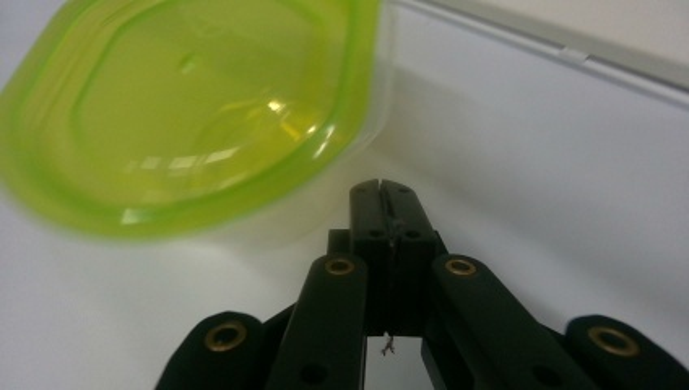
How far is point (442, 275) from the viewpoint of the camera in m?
0.069

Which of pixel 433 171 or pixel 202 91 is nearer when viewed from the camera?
pixel 433 171

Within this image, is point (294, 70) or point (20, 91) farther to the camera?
point (20, 91)

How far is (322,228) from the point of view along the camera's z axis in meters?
0.125

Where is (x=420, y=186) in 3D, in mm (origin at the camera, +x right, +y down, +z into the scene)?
(29, -3, 135)

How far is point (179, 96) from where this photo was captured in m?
0.167

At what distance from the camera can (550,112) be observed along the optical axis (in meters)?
0.142

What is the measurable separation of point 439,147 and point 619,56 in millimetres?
77

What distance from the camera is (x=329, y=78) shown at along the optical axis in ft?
0.504

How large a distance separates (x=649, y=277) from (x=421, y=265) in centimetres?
8.7

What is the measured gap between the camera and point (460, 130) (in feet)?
0.471

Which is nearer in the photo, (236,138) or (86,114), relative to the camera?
(236,138)

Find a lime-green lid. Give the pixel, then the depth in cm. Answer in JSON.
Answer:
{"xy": [195, 112], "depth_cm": 16.1}

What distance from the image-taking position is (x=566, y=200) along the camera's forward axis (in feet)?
0.411

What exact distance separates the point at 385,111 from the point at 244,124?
60 mm

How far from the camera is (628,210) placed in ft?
0.396

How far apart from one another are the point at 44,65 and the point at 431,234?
0.229 m

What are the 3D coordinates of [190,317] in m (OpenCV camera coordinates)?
(-0.054, 0.044, 0.125)
